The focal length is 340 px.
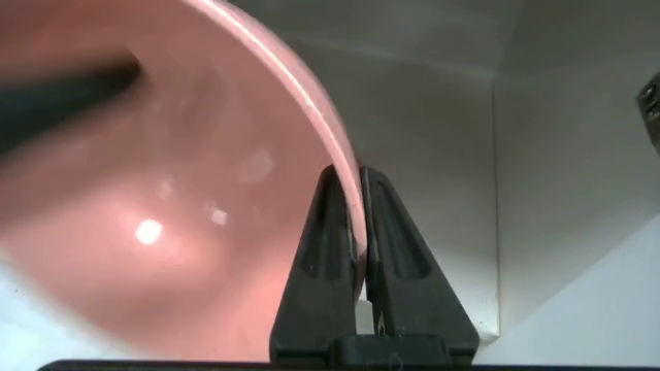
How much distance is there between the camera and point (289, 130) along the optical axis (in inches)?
5.30

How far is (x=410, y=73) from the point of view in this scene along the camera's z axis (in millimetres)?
650

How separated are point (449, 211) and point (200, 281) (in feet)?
1.174

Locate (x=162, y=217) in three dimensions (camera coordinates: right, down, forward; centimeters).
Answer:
(-8.1, 1.5, 16.4)

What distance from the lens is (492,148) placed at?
539 millimetres

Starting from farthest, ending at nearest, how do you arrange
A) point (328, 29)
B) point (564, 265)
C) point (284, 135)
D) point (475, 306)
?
1. point (328, 29)
2. point (475, 306)
3. point (564, 265)
4. point (284, 135)

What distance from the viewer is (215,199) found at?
161mm

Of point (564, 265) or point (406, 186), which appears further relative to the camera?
point (406, 186)

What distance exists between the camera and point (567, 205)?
275 mm

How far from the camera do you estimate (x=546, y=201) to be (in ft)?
1.025

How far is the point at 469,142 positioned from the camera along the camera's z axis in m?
0.549

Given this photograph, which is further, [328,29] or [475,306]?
[328,29]

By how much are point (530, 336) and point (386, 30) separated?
534 millimetres

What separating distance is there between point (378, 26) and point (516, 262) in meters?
0.467

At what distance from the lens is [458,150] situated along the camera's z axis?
0.533m

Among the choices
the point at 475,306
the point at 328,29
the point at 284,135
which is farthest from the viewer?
the point at 328,29

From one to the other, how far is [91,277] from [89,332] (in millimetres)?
23

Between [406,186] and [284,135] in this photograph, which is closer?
[284,135]

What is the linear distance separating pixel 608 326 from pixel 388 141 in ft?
1.237

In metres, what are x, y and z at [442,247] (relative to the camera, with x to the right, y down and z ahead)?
(0.135, 0.072, 0.403)

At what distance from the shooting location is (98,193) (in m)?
0.155

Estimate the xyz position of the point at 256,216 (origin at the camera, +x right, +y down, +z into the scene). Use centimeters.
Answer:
(-3.3, 1.4, 15.5)

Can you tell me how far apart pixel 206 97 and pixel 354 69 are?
1.823 ft
